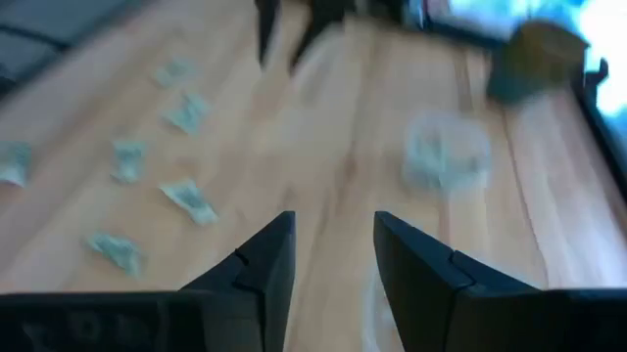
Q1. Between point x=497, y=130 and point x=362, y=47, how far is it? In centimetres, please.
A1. around 24.5 cm

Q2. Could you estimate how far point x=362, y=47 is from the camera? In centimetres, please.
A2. around 52.9 cm

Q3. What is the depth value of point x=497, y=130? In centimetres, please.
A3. around 44.4 cm

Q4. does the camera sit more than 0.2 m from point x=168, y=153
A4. yes

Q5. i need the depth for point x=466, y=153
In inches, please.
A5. around 13.5 in

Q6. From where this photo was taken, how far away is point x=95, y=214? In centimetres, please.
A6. around 28.1 cm

